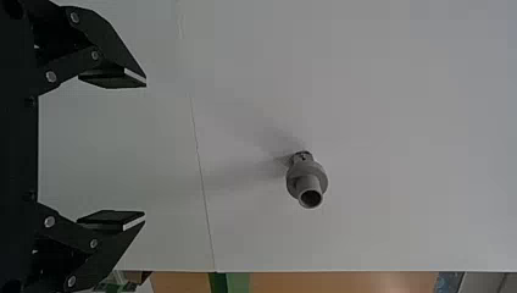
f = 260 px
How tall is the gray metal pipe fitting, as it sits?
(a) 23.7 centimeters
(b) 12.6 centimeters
(b) 12.6 centimeters
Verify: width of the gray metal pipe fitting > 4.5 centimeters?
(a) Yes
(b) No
(a) Yes
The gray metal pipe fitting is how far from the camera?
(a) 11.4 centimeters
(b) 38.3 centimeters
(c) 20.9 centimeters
(b) 38.3 centimeters
